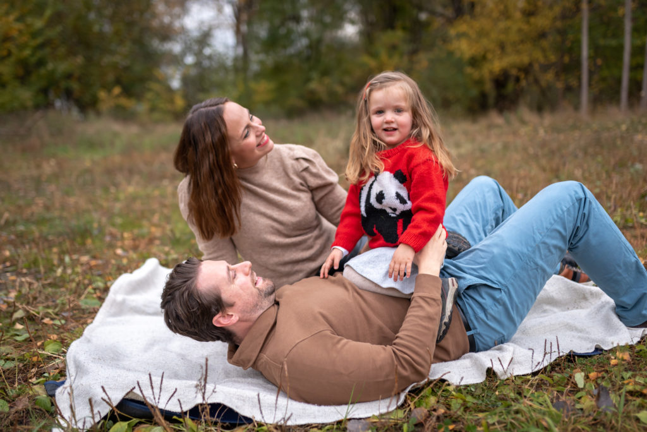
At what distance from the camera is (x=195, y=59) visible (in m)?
24.1

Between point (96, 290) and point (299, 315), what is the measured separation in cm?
276

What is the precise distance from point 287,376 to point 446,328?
850 mm

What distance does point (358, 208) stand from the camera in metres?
2.89

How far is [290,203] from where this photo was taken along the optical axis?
3084 mm

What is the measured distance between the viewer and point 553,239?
250 cm

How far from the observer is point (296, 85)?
20672mm

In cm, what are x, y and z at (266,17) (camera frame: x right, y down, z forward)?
(-239, -829, 1978)

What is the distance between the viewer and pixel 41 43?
18.2 m

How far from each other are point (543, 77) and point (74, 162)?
14.5 metres

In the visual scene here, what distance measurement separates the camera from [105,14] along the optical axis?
67.0 feet

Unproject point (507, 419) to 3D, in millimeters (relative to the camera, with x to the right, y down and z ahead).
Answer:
(795, 880, 2055)

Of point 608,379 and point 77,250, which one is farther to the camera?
point 77,250

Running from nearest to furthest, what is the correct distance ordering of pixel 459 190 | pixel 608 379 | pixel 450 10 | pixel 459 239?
pixel 608 379 < pixel 459 239 < pixel 459 190 < pixel 450 10

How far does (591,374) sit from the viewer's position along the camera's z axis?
2.33 metres

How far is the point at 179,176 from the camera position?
10227 mm

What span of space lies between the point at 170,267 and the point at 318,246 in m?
2.24

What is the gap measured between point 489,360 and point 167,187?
7782mm

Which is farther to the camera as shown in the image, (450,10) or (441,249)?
(450,10)

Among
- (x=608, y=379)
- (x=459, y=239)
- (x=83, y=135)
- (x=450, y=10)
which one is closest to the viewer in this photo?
(x=608, y=379)

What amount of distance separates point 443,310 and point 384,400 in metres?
0.53

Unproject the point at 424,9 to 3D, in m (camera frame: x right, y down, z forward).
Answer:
(4.06, -8.34, 19.11)
